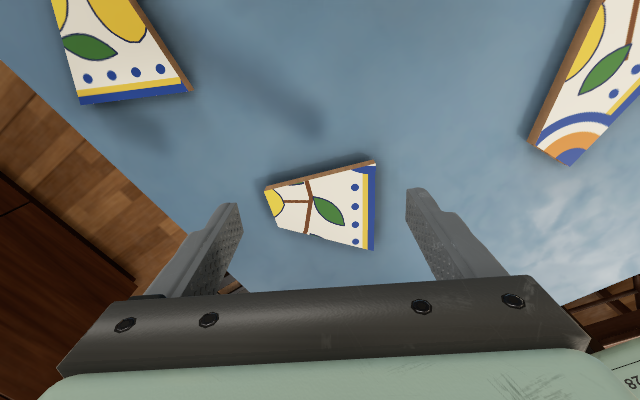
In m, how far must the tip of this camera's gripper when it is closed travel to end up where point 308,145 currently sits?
0.056

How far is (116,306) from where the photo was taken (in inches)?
3.03

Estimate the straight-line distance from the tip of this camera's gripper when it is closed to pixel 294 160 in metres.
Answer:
0.055

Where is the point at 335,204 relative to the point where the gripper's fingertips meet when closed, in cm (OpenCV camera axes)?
(1.0, -0.3, 4.4)

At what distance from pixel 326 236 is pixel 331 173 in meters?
0.050

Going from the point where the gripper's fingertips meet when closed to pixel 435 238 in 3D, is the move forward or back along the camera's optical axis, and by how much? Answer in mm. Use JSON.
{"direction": "back", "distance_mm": 46}

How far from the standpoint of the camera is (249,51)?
174 mm

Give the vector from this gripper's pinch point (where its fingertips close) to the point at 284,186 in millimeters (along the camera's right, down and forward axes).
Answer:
(-26, -16, 38)

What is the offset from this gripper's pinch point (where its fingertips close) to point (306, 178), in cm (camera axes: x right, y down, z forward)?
(-1.1, -2.1, 4.0)

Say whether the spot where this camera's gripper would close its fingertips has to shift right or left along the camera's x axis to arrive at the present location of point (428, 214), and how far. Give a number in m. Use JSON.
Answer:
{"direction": "right", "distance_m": 0.047}

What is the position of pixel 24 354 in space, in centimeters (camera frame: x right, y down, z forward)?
(-85.8, 44.8, 84.5)

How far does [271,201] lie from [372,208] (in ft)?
0.237

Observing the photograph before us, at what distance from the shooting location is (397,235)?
22.9cm

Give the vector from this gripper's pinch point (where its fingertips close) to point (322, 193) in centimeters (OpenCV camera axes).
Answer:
(0.1, -1.1, 4.0)

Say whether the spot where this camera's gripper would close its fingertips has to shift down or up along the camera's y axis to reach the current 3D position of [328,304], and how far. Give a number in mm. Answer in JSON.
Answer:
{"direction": "down", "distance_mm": 19}

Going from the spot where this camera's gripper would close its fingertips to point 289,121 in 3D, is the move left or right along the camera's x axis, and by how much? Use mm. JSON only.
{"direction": "left", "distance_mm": 21}

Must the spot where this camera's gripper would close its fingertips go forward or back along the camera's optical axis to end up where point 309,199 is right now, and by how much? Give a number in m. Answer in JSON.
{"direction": "forward", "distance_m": 0.042}

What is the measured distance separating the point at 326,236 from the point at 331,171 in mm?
50

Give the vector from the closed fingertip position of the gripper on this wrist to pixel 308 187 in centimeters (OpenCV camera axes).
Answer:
(-0.9, -1.5, 3.8)

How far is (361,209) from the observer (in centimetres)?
20.9
